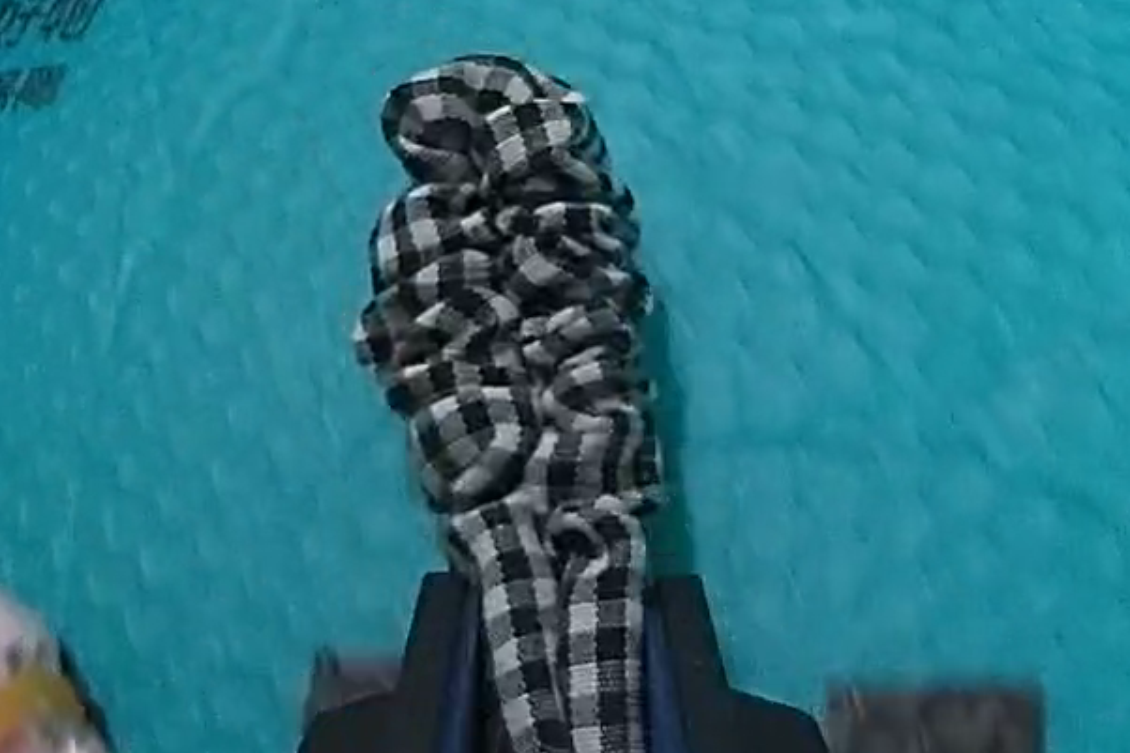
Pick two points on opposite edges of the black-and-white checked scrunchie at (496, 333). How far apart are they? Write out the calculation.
True span ≈ 2.5 cm
Edges: (416, 448), (651, 431)
Span in the image = sqrt((651 - 416)^2 + (448 - 431)^2) = 236 px
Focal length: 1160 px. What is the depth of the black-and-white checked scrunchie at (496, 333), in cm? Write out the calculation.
Depth = focal length * true span / span in the image = 1160 * 2.5 / 236 = 12.3 cm
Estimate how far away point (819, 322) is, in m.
0.144
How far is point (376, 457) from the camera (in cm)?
14.7
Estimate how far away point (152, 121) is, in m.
0.189
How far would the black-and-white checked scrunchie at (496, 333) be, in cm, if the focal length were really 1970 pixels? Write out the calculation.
Depth = focal length * true span / span in the image = 1970 * 2.5 / 236 = 20.9 cm
